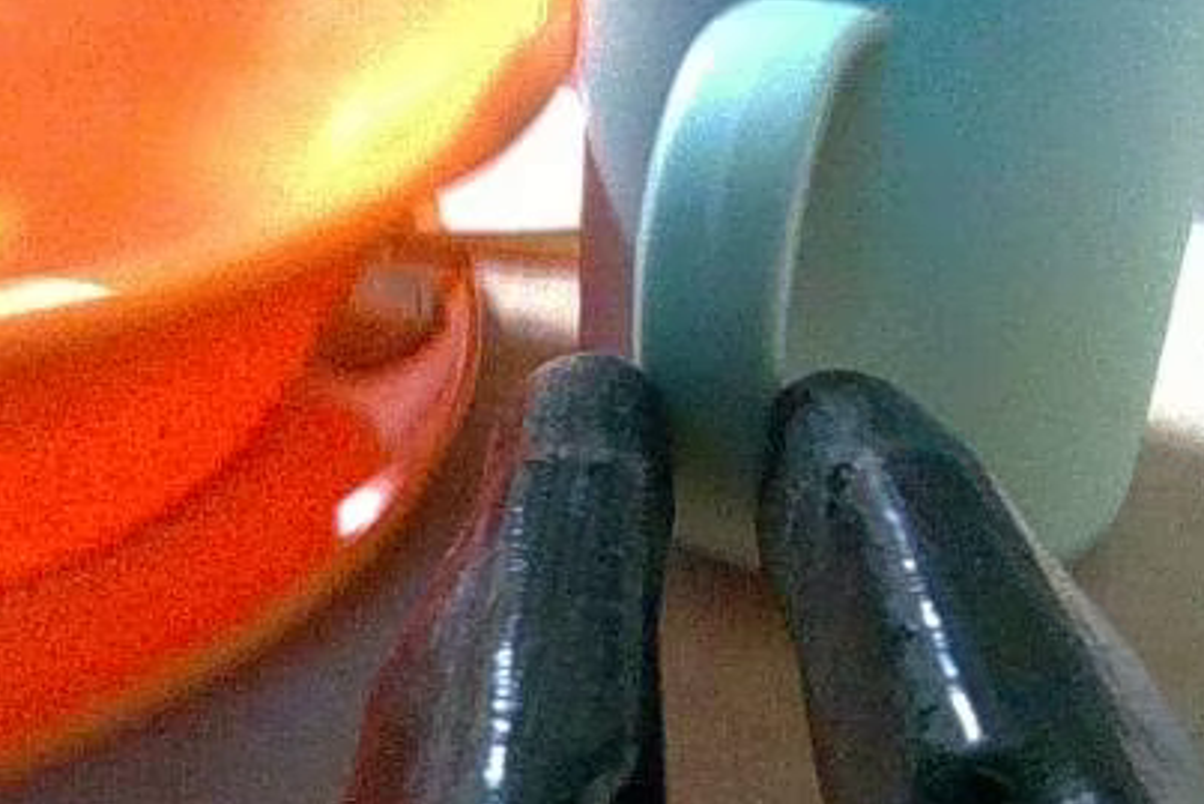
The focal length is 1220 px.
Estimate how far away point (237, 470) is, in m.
0.154
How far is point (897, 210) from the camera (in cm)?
11.6
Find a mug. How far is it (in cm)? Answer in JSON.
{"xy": [906, 109], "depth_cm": 11.2}
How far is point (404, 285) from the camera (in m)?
0.201
